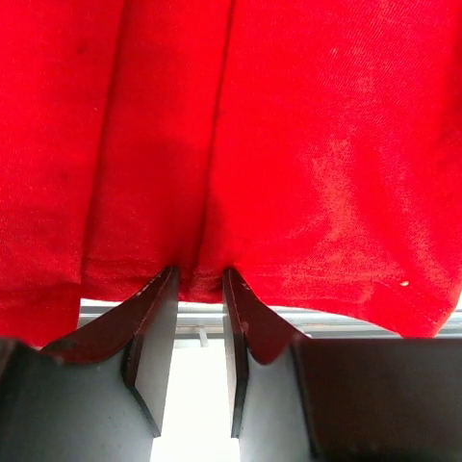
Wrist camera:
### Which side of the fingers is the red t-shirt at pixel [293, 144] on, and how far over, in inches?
Right: 1.2 inches.

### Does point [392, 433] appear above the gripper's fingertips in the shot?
No.

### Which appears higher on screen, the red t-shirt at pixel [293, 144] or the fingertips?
The red t-shirt at pixel [293, 144].

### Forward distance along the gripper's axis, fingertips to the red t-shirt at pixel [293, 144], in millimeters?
19 millimeters.

